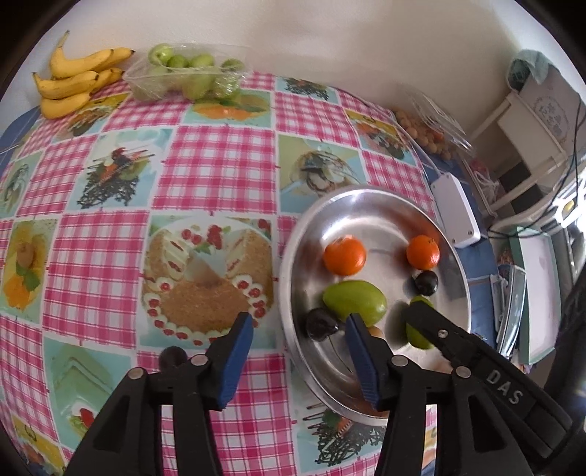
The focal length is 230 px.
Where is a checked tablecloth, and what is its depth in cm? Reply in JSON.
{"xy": [220, 154], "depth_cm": 22.1}
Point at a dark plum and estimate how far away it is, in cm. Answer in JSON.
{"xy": [321, 324], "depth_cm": 17.0}
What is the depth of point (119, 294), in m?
0.146
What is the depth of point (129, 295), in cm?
14.9
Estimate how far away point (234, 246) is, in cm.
19.2
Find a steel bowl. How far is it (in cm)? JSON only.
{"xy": [293, 256], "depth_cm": 16.9}
